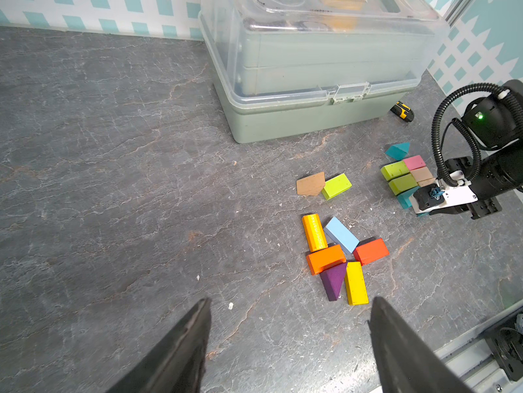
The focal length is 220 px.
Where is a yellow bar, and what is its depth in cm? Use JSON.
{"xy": [314, 232], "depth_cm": 36.8}
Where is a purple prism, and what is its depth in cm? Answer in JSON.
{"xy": [331, 276], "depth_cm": 33.3}
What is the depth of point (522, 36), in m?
0.58
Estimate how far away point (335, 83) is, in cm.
39.3
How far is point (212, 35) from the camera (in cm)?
35.4
